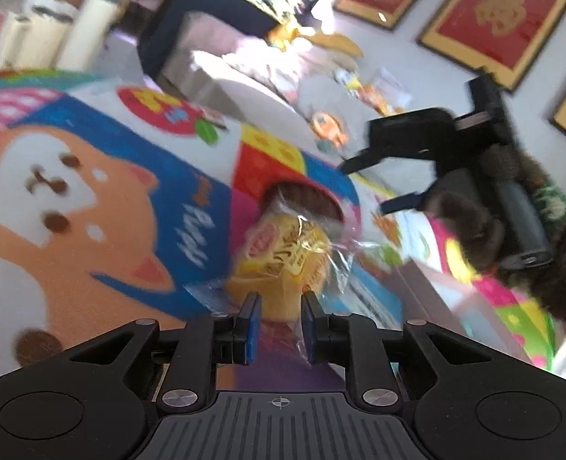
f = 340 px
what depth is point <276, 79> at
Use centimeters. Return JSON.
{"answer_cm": 179.9}
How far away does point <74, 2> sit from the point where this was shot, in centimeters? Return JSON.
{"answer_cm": 53.1}
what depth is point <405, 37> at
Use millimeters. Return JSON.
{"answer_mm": 1702}
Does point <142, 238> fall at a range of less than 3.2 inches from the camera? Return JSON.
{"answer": false}
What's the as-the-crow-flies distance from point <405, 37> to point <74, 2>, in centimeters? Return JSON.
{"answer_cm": 179.6}
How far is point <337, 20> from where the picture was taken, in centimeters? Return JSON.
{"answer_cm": 211.5}
